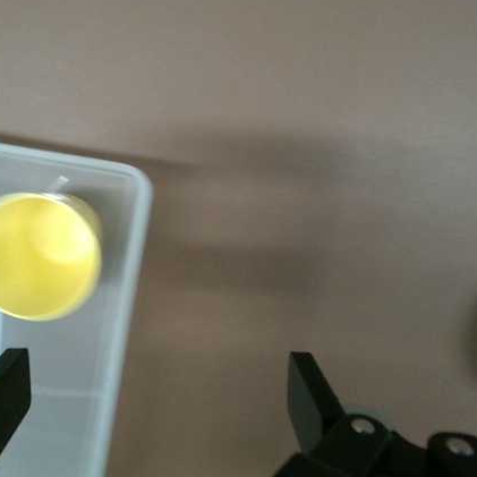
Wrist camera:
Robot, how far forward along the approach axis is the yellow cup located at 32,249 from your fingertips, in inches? Still 6.5 in.
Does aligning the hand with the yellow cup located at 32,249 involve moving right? no
